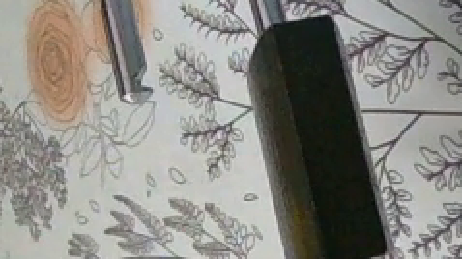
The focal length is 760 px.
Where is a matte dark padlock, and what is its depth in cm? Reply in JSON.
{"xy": [325, 192], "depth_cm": 8.9}
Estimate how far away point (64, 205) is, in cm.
24.2
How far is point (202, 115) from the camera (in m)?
0.19
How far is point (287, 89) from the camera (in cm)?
9.0
